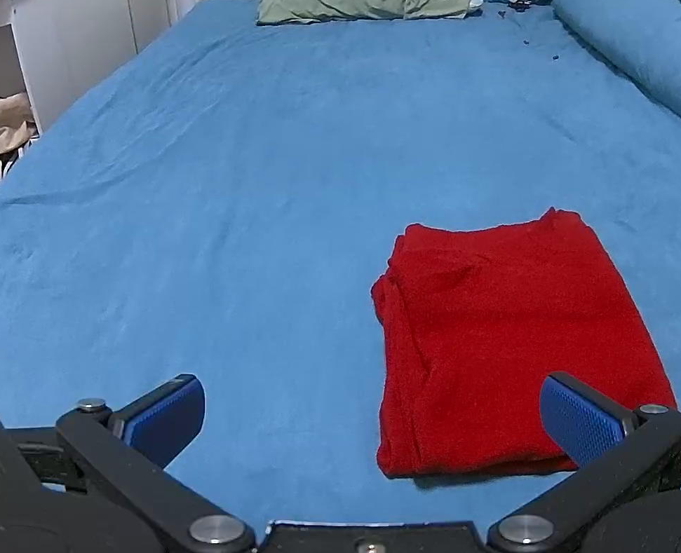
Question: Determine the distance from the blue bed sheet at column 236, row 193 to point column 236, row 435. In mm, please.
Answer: 349 mm

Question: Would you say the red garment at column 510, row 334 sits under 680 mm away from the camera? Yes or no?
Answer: Yes

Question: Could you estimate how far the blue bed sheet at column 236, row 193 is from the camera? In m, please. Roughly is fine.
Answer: 0.63 m

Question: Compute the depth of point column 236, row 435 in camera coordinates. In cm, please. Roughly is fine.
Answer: 37 cm

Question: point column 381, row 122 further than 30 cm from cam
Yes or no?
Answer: Yes

